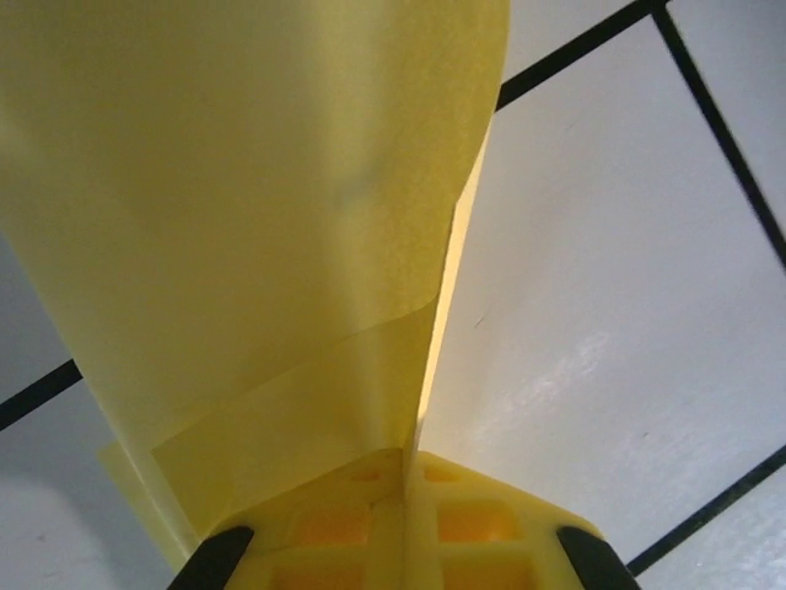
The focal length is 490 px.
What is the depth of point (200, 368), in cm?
8.8
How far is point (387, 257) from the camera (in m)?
0.09
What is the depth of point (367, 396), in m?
0.09
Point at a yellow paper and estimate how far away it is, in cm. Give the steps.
Location: (233, 177)
Endpoints: (31, 275), (442, 275)
Span in pixels = 442 - 31 = 411 px
Real span ≈ 7.3 cm
Depth = focal length · real span / span in pixels = 490 · 7.3 / 411 = 8.7 cm
